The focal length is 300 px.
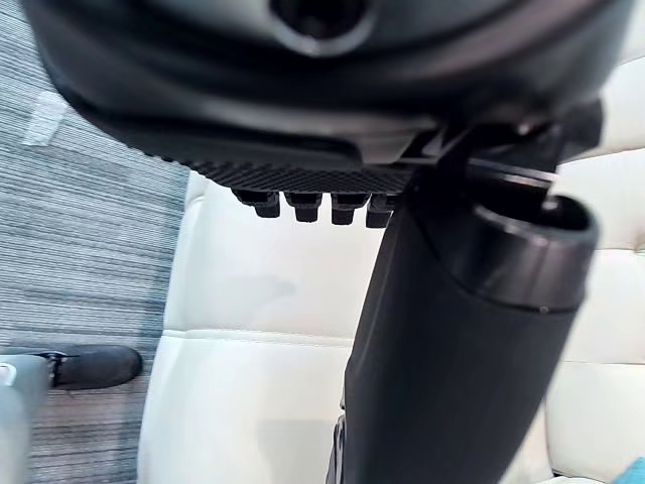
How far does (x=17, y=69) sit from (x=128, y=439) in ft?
2.086

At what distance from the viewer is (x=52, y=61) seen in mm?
43

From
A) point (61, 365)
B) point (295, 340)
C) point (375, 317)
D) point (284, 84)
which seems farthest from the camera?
point (61, 365)

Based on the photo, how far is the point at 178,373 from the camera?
28.8 cm

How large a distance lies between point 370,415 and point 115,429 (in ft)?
1.950

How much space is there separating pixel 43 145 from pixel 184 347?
0.466 m

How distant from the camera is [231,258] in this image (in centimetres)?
25.8

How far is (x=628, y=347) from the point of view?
18.19 inches

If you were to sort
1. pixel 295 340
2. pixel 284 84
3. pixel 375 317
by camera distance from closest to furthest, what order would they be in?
pixel 284 84
pixel 375 317
pixel 295 340

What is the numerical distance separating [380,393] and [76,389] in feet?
1.903

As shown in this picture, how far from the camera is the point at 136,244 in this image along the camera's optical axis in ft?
1.726

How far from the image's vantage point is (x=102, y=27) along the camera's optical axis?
0.126 feet

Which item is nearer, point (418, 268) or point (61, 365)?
point (418, 268)

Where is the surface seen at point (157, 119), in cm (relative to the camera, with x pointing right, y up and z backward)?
(-2.9, 2.3, -4.9)

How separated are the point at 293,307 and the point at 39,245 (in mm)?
480

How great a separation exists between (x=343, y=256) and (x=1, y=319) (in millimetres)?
524

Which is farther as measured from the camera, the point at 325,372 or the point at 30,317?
the point at 30,317

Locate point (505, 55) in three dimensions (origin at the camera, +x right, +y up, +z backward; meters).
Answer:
(0.023, 0.027, -0.040)

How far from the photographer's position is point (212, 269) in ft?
0.890

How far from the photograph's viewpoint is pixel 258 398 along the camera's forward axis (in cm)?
22.8

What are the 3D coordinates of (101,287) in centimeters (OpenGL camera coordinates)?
(-38.4, -4.9, -49.3)

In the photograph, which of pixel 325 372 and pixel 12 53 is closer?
pixel 325 372

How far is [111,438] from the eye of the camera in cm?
47.3
